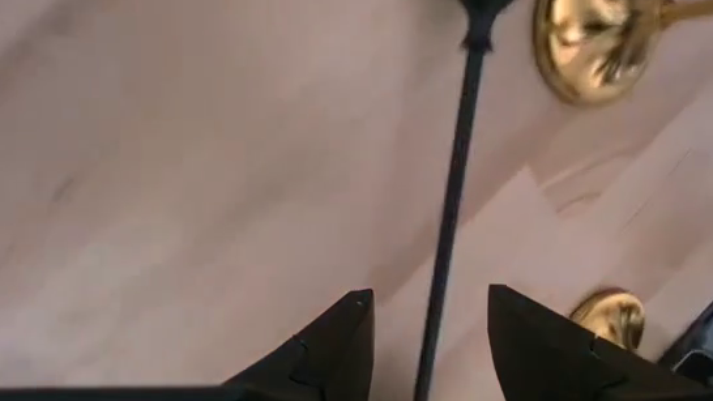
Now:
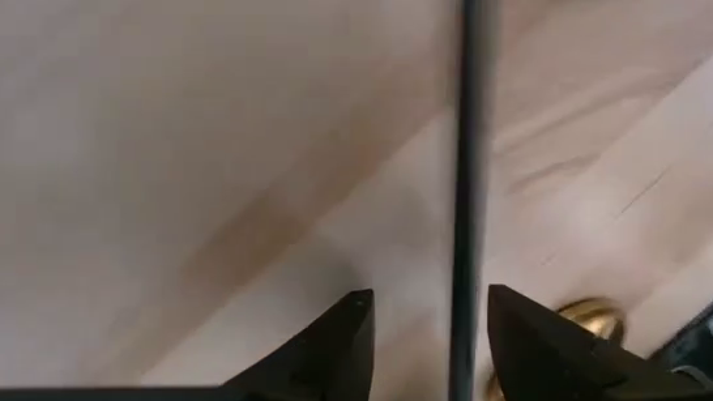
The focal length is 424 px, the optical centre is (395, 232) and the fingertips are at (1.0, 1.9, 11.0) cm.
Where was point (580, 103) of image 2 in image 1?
[588, 163]
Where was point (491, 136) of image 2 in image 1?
[541, 181]
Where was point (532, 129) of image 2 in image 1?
[563, 178]
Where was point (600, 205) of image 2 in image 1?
[608, 224]
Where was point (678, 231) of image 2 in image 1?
[666, 244]
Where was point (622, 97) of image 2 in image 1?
[612, 157]
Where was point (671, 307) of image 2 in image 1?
[677, 304]
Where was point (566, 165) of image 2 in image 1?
[584, 198]
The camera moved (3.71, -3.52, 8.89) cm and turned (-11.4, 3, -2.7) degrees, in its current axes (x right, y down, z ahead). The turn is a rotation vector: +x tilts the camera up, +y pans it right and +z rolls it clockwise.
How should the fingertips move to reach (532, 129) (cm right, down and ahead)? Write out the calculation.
Same point in image 1: (563, 178)
Lens distortion: small
With the camera's turn undone = (563, 178) rotated by (11.4, -3, 2.7) degrees = (549, 99)
Parallax in y = 99 - 129 = -30 px
Pixels from centre = 99 - 232 = -133 px
Depth = (focal length × move down - pixels from centre × move ahead) / parallax = (424 × (-3.52) - (-133) × 8.89) / (-30) = (-1492.48 - (-1182.37)) / (-30) = -310.11 / (-30) = 10.3 cm
Right of the camera = (x - centre x) × depth / focal length = (532 - 395) × 10.3 / 424 = 3.3 cm
Down from the camera = (y - centre y) × depth / focal length = (129 - 232) × 10.3 / 424 = -2.5 cm
From the fingertips = (right, down, depth) - fingertips = (3.3, -2.5, 10.3) - (1.0, 1.9, 11.0) = (2.3, -4.4, -0.7) cm
Between the fingers? no
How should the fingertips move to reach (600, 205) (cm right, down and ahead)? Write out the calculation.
Same point in image 1: (608, 224)
Lens distortion: small
With the camera's turn undone = (608, 224) rotated by (11.4, -3, 2.7) degrees = (587, 149)
Parallax in y = 149 - 205 = -56 px
Pixels from centre = 149 - 232 = -83 px
Depth = (focal length × move down - pixels from centre × move ahead) / parallax = (424 × (-3.52) - (-83) × 8.89) / (-56) = (-1492.48 - (-737.87)) / (-56) = -754.61 / (-56) = 13.5 cm
Right of the camera = (x - centre x) × depth / focal length = (600 - 395) × 13.5 / 424 = 6.5 cm
Down from the camera = (y - centre y) × depth / focal length = (205 - 232) × 13.5 / 424 = -0.9 cm
From the fingertips = (right, down, depth) - fingertips = (6.5, -0.9, 13.5) - (1.0, 1.9, 11.0) = (5.5, -2.8, 2.5) cm
Between the fingers? no
